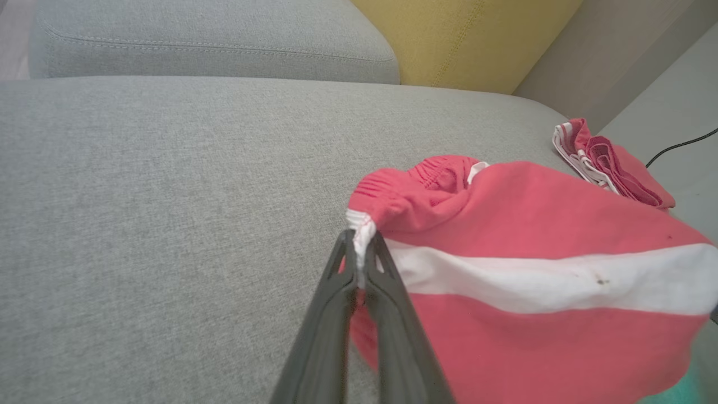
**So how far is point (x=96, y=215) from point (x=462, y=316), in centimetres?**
roughly 18.4 cm

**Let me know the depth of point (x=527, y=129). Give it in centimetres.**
roughly 38.8 cm

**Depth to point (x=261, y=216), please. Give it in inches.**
roughly 6.4 in

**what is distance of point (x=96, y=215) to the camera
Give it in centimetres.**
roughly 13.5 cm

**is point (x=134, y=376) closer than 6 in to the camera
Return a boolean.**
true

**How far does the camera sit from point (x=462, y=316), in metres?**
roughly 0.114 m

